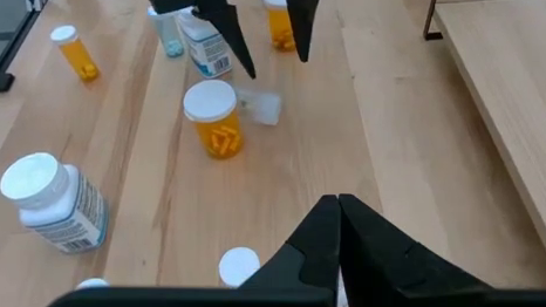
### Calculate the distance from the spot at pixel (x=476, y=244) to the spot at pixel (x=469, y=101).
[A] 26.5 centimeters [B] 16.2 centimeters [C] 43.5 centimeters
[B]

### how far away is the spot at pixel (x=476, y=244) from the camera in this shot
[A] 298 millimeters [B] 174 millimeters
[A]

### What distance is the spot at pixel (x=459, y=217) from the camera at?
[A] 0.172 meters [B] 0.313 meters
[B]

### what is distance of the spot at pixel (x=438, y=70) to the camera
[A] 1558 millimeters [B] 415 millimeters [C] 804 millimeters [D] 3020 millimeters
[B]

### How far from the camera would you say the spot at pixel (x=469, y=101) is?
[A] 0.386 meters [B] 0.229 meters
[A]

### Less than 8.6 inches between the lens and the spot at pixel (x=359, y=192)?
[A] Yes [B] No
[B]

